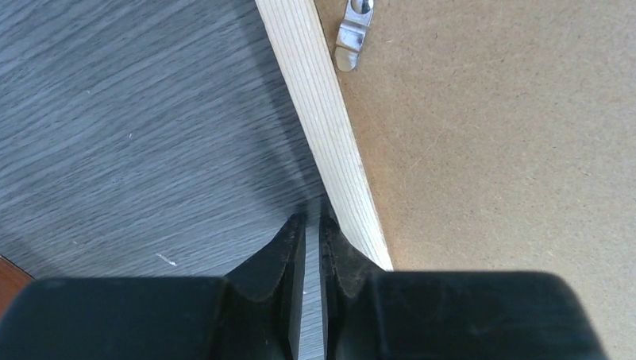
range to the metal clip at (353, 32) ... 10.6 centimetres.
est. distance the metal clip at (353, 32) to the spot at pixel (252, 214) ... 8.4 centimetres.
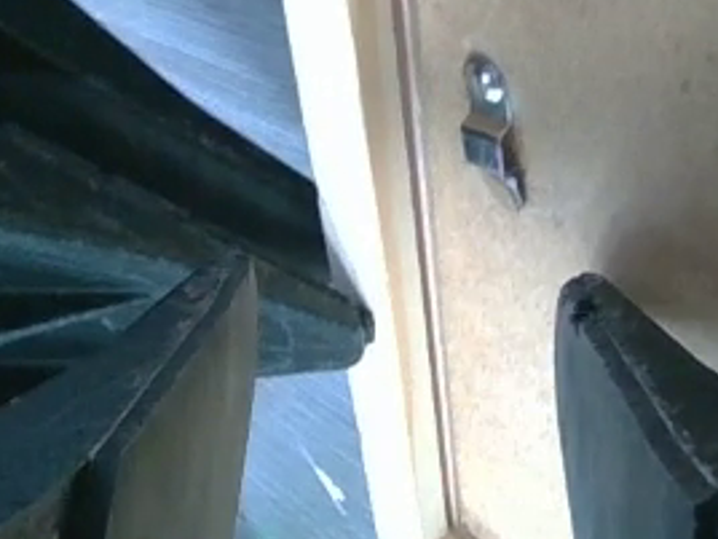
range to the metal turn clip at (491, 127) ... 14.9 centimetres.
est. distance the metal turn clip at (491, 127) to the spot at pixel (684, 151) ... 3.1 centimetres.
